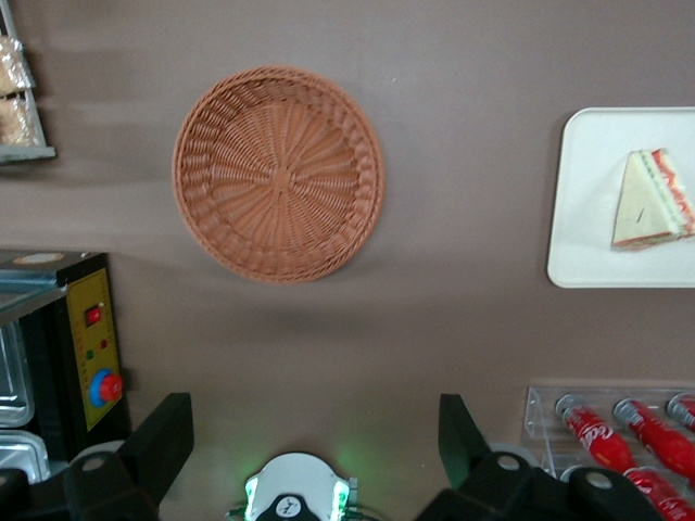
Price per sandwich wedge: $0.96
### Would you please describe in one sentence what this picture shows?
A grey surface seen from above holds a round woven basket, a sandwich wedge on a white plate, red bottles in a clear container, and a black and yellow machine with a red button, with dark gripper fingers at the bottom edge.

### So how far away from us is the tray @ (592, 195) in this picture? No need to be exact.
Approximately 62 cm.

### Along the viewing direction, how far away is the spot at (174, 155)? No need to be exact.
It's roughly 57 cm from the lens.

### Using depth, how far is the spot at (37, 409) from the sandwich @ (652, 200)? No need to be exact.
Roughly 91 cm.

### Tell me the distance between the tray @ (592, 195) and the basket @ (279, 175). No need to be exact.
It comes to 47 cm.

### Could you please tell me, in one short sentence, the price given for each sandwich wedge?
The price given is $0.96 per sandwich wedge.

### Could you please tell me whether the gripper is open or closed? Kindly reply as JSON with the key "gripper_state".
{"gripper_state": "open"}

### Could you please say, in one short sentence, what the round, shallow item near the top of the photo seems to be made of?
It seems to be made of woven wicker.

